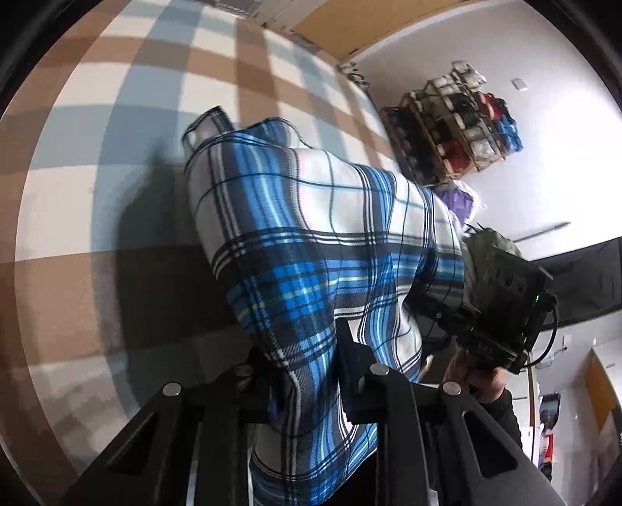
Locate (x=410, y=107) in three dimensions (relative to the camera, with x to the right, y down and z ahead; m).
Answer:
(0.614, -1.023, 1.184)

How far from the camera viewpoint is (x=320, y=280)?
9.5cm

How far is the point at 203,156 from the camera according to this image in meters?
0.09

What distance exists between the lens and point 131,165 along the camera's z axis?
0.11 m

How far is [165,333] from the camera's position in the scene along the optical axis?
0.11 meters

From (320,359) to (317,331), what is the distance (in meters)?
0.01

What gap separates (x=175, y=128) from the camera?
0.451 ft

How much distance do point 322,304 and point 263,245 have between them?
0.106 ft

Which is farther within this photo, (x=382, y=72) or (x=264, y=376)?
(x=382, y=72)

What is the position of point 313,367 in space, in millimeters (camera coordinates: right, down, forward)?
(0, 36, 83)

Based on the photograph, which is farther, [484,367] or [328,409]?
[484,367]

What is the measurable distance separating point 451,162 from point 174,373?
144.2cm

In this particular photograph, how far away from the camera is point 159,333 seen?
0.11 meters

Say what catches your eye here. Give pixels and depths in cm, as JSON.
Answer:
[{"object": "shoe rack", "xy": [451, 129], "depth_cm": 104.6}]

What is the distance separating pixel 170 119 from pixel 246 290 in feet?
0.52

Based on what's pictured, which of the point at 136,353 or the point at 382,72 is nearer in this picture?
the point at 136,353

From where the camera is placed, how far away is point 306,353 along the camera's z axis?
84mm

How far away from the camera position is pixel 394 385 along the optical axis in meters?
0.07
